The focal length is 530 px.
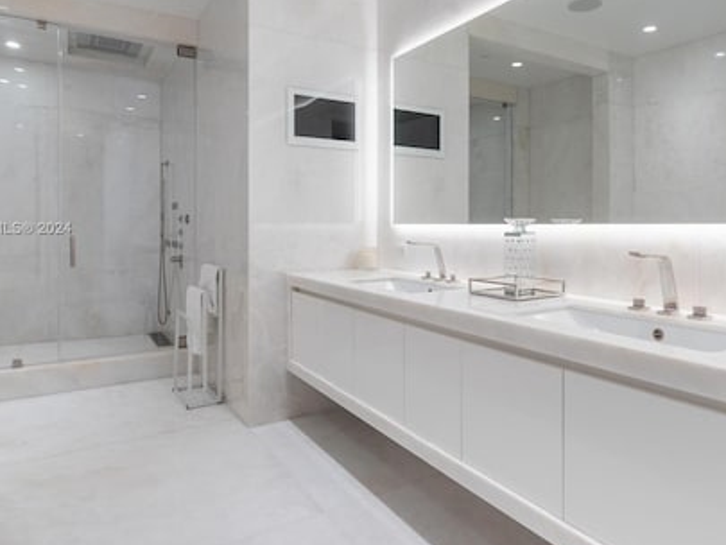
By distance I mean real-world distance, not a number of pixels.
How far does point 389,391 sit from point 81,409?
7.24 ft

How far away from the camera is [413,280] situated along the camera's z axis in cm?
272

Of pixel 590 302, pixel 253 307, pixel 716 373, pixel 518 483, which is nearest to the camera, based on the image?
pixel 716 373

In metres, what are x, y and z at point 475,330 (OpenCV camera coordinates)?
(0.35, 0.18, 1.62)

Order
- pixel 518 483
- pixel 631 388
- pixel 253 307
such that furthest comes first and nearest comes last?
pixel 253 307 > pixel 518 483 > pixel 631 388

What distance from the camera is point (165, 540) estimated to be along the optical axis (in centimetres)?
205

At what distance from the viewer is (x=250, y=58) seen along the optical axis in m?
2.86

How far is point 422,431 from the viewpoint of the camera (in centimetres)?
195

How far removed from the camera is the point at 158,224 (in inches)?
182

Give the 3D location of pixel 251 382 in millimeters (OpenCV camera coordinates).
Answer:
(-592, 594, 3049)

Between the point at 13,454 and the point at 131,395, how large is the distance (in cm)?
90

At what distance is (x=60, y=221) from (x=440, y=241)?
119 inches

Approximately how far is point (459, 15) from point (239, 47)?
1273 millimetres

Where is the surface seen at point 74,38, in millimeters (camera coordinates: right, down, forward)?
(-2033, -1676, 3877)

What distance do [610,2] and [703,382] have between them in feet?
4.76

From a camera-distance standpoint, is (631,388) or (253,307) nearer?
(631,388)

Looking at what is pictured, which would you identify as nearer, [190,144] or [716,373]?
[716,373]

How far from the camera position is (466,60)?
250 cm

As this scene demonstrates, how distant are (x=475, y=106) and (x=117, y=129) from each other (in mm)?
3226

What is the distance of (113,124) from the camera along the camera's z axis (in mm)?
4434

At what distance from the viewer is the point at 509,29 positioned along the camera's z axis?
2.21 metres

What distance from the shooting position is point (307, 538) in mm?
2014

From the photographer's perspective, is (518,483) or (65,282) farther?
(65,282)
